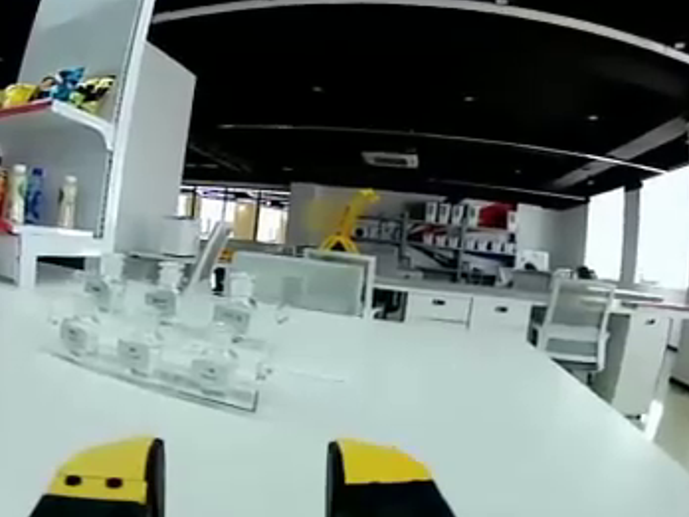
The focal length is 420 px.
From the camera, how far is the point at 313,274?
136.7 cm

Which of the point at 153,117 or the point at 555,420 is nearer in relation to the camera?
the point at 555,420

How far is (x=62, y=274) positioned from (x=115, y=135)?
20.60 inches

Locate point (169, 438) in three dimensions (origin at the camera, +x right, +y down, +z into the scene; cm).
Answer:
(-16.4, 18.1, 35.9)

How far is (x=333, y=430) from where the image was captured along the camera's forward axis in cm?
45.5

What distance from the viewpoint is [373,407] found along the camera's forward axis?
54.4 cm

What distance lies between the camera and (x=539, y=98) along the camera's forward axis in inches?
145.86

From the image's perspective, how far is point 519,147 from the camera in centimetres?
500.6

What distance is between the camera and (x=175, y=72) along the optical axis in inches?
133.80

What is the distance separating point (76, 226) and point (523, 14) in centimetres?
299.3

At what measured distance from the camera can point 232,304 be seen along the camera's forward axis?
530 millimetres

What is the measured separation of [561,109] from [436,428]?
4370mm

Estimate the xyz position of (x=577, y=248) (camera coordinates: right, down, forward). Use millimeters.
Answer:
(3302, -98, 5237)

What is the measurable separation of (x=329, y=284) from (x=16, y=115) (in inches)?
45.34

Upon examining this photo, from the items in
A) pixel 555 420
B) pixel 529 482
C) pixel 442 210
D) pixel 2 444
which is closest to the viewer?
pixel 2 444

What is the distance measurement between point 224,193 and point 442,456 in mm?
5529

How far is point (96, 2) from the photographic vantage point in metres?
1.217

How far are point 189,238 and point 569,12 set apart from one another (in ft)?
10.869

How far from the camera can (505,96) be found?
3842 millimetres

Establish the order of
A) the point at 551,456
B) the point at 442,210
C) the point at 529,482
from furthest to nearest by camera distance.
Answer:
the point at 442,210, the point at 551,456, the point at 529,482

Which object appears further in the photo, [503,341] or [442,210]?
[442,210]

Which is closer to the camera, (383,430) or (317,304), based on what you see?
(383,430)

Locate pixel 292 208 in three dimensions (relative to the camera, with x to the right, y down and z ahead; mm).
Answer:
(-717, -684, 5726)
